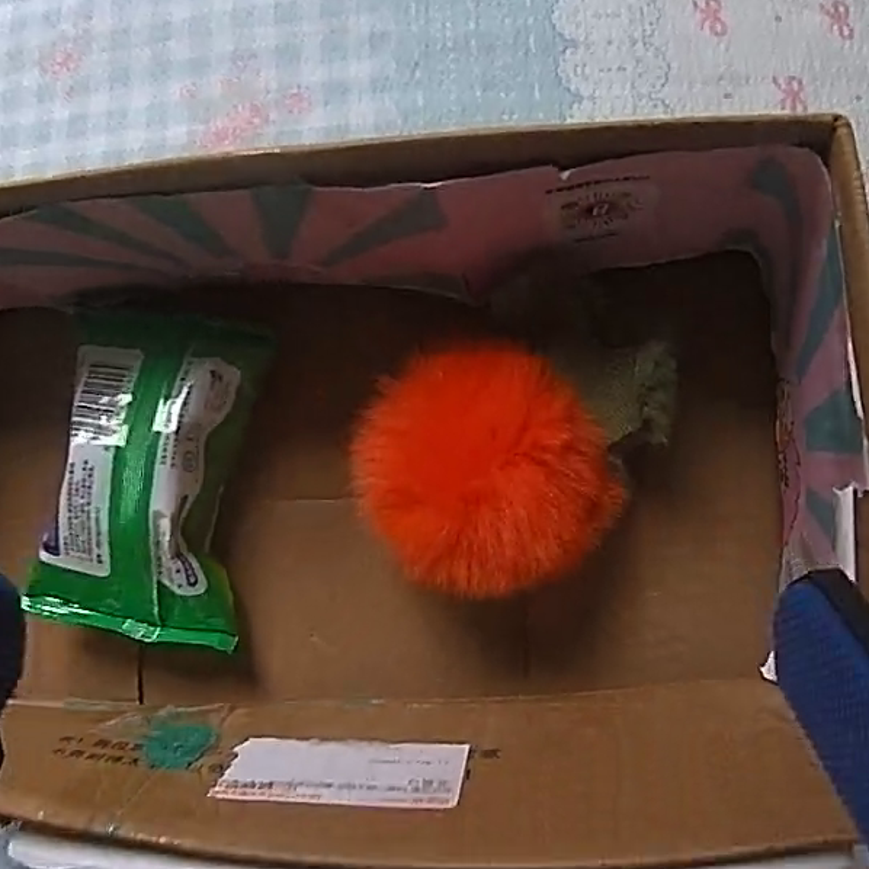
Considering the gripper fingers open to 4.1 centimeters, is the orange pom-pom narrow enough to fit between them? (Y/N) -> N
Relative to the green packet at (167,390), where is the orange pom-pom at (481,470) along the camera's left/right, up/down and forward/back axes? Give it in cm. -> Right: 9.3 centimeters, down: 1.7 centimeters, back: 4.3 centimeters
